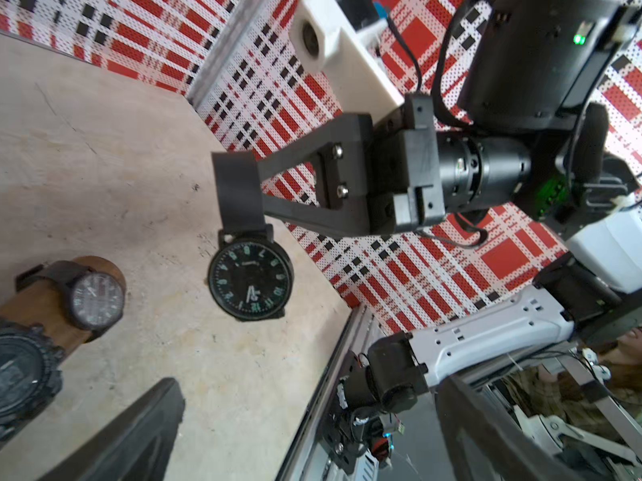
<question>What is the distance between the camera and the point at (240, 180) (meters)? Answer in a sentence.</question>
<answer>It's roughly 0.12 m from the lens.</answer>
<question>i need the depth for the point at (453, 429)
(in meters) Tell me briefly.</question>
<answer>Close to 0.09 m.</answer>
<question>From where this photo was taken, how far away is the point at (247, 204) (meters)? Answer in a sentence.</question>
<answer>Its depth is about 0.12 m.</answer>
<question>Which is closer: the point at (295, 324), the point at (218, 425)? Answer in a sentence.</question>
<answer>It's the point at (218, 425).</answer>
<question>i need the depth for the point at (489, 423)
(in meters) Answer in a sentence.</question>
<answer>It's about 0.07 m away.</answer>
